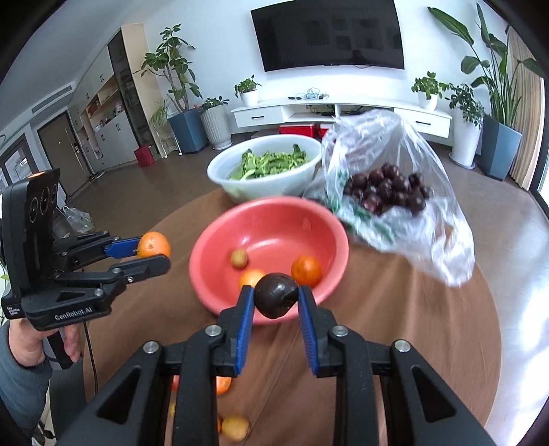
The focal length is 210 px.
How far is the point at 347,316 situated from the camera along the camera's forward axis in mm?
223

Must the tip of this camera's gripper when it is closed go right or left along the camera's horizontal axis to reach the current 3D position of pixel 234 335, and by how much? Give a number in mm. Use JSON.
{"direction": "left", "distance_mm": 18}

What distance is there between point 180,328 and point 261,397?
14.0cm

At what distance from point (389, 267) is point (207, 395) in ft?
0.89

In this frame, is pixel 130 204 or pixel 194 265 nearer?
pixel 194 265

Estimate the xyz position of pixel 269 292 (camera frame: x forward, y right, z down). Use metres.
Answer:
(0.119, -0.004, 0.031)

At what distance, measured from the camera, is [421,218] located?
254 millimetres

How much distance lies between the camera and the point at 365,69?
1.31 meters

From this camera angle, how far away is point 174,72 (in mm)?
1701

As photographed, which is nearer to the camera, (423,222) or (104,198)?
(423,222)

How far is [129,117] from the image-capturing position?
7.326ft

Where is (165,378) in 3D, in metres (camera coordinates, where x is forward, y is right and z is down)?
(0.060, -0.043, 0.054)

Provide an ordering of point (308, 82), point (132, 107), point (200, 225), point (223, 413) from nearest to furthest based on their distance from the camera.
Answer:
point (223, 413) → point (200, 225) → point (308, 82) → point (132, 107)

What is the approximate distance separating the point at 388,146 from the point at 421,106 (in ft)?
5.42

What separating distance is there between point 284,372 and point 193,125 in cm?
251.6

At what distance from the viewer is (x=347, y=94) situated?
5.157 ft

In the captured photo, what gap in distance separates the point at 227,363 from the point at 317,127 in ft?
6.85

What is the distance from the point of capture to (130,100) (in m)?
2.02

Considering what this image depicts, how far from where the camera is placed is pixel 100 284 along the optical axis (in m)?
0.11

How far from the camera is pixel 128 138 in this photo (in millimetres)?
2525

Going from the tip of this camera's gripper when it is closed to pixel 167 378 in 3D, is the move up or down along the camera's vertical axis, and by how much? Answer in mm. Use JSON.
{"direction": "down", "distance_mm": 19}

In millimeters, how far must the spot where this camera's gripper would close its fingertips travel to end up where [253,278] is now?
117

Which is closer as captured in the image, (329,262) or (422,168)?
(329,262)

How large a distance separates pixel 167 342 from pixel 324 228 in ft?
0.85

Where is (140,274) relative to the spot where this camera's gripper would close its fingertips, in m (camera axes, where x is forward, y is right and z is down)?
(0.011, -0.107, -0.008)

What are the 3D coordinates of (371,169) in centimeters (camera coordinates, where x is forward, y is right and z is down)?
(33.1, 16.9, -12.1)

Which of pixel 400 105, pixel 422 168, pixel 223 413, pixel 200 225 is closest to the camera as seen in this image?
pixel 223 413
